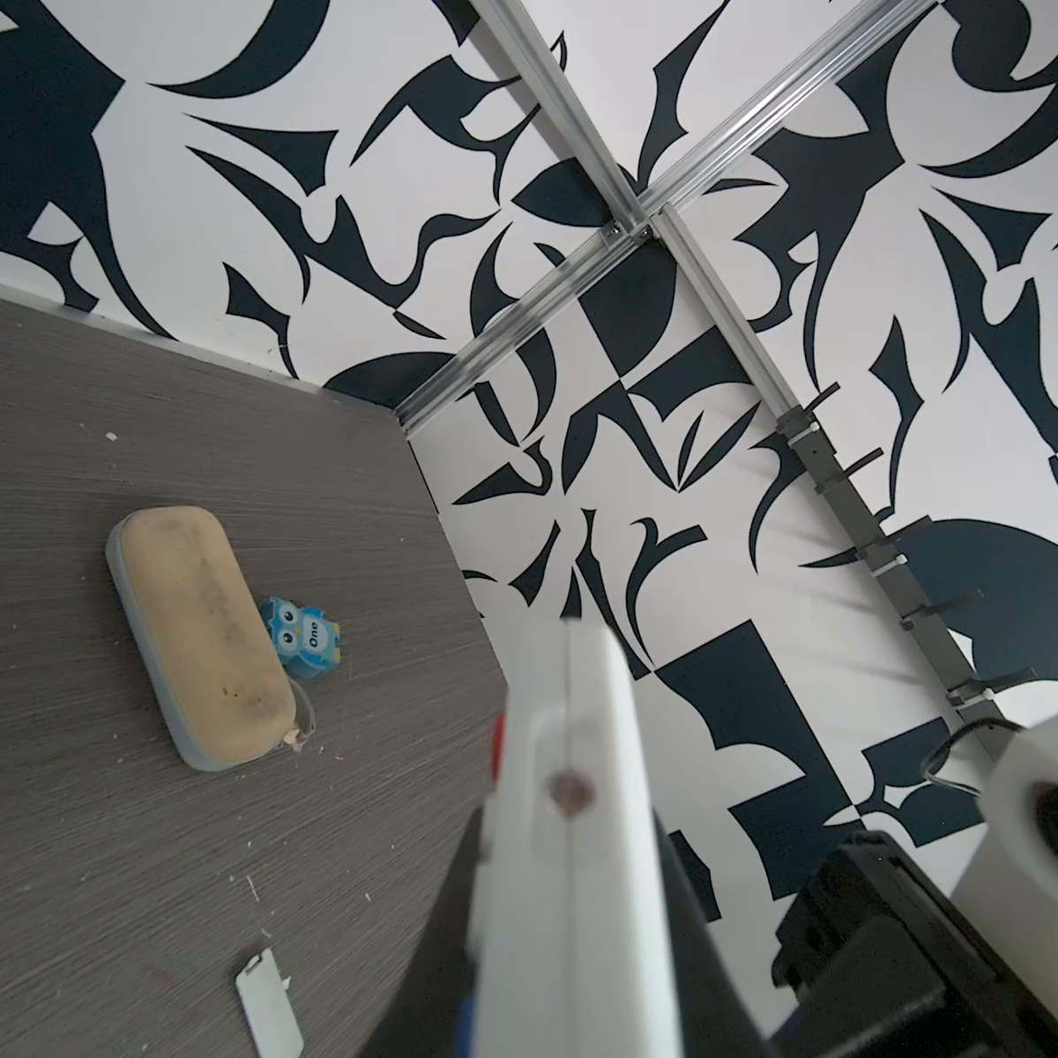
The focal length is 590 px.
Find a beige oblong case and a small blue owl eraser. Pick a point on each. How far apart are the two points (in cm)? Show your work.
Beige oblong case: at (216, 674), depth: about 39.0 cm
Small blue owl eraser: at (304, 637), depth: about 49.9 cm
Gap in the image plane: about 1.2 cm
Depth gap = 49.9 - 39.0 = 10.9 cm
Total distance = sqrt(gap in the image plane^2 + depth gap^2) = sqrt(1.2^2 + 10.9^2) = 11.0 cm
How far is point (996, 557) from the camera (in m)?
0.597
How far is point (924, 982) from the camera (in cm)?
13.9
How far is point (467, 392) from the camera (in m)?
0.880
